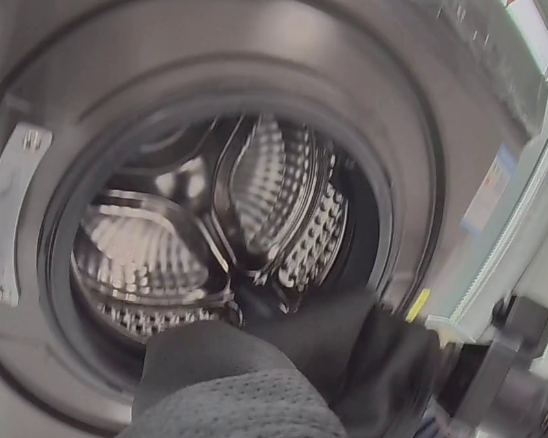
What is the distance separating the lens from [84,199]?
7.91 inches

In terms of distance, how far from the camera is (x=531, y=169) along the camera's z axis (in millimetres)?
1753

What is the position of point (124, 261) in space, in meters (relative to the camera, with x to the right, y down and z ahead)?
(-0.245, 0.068, 0.516)

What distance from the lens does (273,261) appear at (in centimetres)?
65.0

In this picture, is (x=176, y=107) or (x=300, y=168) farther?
(x=300, y=168)

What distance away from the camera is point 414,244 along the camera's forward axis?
14.27 inches

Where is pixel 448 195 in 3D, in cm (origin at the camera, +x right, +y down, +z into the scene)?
(19.2, -2.7, 34.5)

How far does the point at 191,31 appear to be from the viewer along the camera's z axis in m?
0.192

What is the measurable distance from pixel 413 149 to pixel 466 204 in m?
0.122

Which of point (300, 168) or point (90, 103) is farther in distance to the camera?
point (300, 168)

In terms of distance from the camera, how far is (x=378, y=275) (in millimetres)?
347

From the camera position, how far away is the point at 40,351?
23.0 centimetres

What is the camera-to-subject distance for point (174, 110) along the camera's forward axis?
0.663 feet

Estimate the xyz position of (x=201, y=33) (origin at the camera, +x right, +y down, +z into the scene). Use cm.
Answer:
(-4.5, -11.8, 19.5)

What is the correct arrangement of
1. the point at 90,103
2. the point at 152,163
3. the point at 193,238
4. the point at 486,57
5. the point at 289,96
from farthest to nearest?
the point at 193,238 > the point at 152,163 > the point at 486,57 > the point at 289,96 > the point at 90,103

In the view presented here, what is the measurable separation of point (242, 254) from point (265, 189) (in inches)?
5.25

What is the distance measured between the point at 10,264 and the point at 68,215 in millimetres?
59

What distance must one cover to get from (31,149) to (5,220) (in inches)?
2.00

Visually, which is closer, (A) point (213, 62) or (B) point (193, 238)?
(A) point (213, 62)

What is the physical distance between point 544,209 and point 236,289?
2.032 metres

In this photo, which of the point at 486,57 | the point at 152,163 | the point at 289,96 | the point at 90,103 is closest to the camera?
the point at 90,103

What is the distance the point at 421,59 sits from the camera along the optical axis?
258 mm

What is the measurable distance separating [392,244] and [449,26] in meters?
0.216
